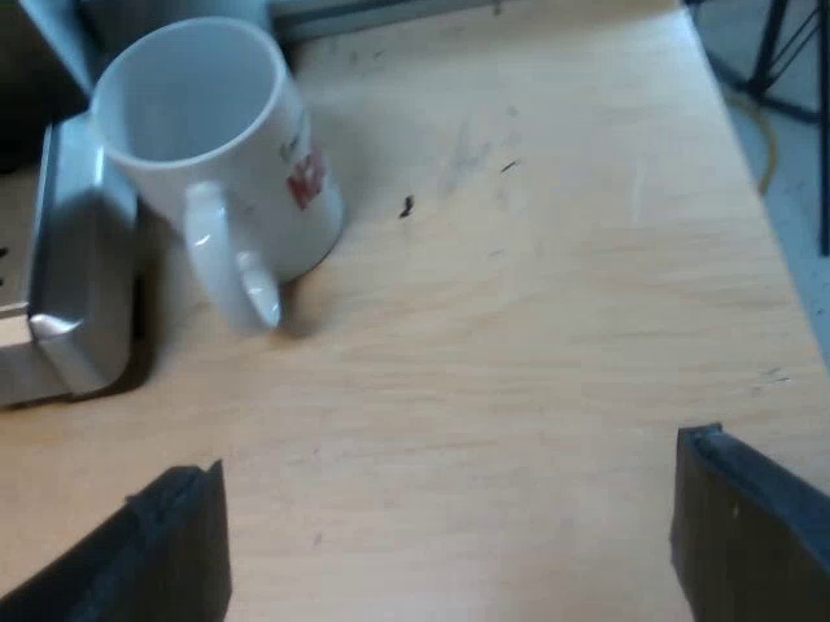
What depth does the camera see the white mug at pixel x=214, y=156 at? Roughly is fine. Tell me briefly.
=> Looks like 30 cm.
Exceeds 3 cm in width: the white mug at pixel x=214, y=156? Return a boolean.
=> true
